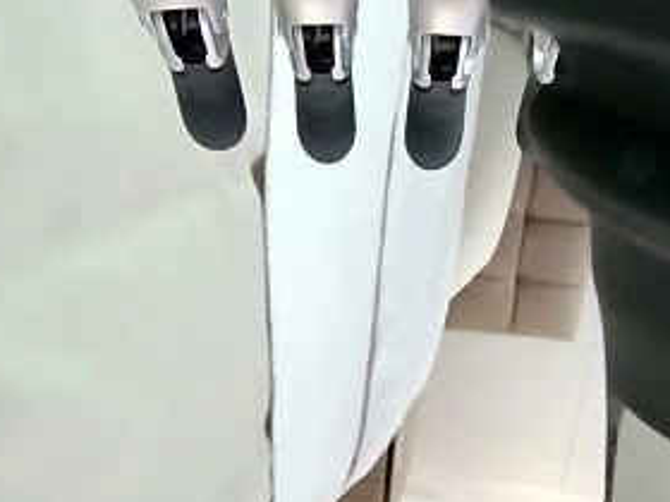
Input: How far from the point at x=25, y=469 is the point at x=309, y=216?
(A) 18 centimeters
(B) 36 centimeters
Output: (B)
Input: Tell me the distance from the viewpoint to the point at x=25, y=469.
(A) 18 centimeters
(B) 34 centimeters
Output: (B)
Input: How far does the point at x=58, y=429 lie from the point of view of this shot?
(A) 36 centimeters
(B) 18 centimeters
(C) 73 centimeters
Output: (A)
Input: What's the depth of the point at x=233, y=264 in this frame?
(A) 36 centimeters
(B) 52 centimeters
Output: (B)
